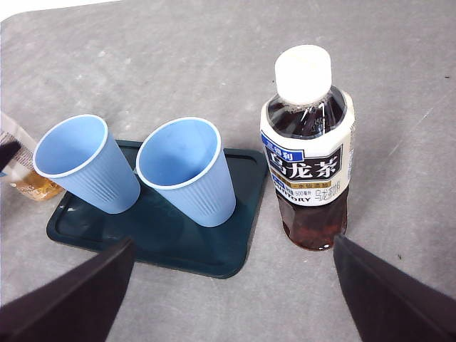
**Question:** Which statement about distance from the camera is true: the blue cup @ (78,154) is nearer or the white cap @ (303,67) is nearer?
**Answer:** The white cap is nearer

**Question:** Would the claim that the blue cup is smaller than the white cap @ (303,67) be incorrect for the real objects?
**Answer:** Yes

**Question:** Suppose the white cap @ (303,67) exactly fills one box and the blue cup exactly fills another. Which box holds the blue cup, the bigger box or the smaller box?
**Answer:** The bigger box

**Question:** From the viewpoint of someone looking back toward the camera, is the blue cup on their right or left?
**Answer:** Right

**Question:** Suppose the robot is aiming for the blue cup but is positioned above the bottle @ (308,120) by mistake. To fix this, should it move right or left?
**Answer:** Left

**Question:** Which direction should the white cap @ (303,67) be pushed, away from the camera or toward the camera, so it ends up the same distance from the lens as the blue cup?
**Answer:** Away from the camera

